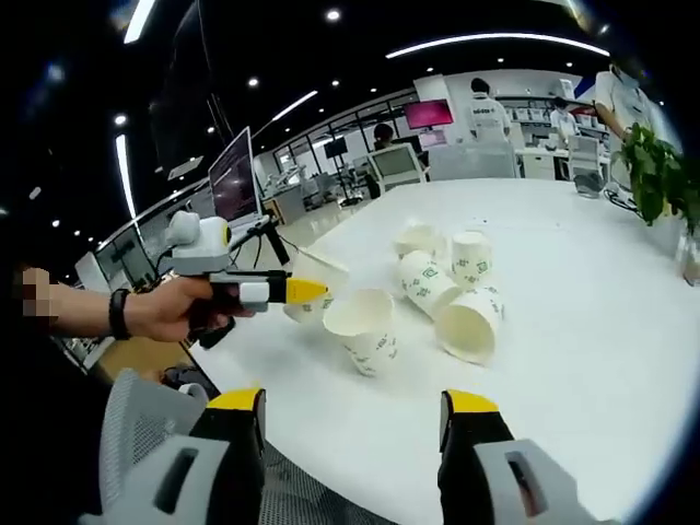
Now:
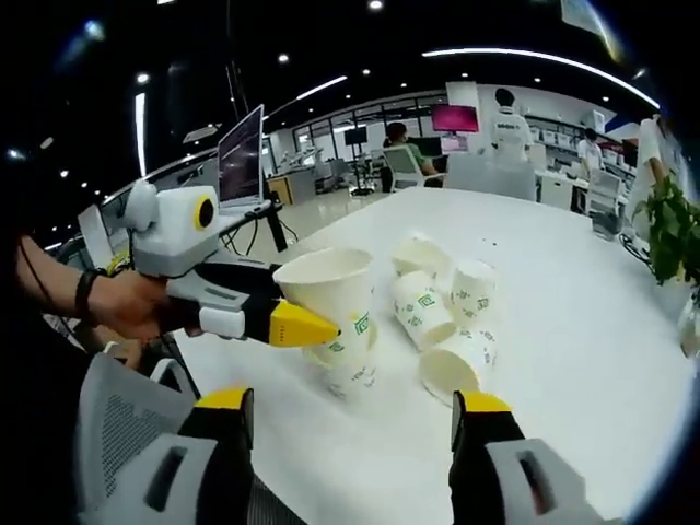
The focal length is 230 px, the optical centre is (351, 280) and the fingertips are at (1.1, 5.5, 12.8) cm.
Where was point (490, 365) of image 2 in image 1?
[500, 314]
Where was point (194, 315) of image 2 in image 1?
[231, 296]
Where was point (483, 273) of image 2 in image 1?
[479, 240]
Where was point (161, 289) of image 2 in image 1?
[204, 281]
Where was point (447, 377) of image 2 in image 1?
[464, 333]
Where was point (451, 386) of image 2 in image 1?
[468, 342]
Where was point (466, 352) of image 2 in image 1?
[475, 304]
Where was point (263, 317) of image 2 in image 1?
[281, 287]
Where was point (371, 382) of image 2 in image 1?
[393, 352]
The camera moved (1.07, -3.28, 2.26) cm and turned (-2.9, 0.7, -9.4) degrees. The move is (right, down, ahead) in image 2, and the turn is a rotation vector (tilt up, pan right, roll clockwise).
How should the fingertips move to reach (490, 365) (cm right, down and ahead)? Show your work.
Match in image 1: (500, 314)
Lens distortion: too large to triangulate
Estimated depth ≈ 18.3 cm
Right of the camera ≈ 13.5 cm
Down from the camera ≈ 8.2 cm
From the fingertips = (right, down, depth) − fingertips = (13.5, 8.2, 18.3) − (1.1, 5.5, 12.8) = (12.4, 2.7, 5.5) cm
Would closing now pinch that exact spot? no
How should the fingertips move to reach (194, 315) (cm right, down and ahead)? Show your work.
Match in image 1: (231, 296)
Lens distortion: too large to triangulate
Estimated depth ≈ 13.6 cm
Right of the camera ≈ -11.4 cm
Down from the camera ≈ 2.5 cm
From the fingertips = (right, down, depth) − fingertips = (-11.4, 2.5, 13.6) − (1.1, 5.5, 12.8) = (-12.5, -3.0, 0.8) cm
Would closing now pinch that exact spot? no
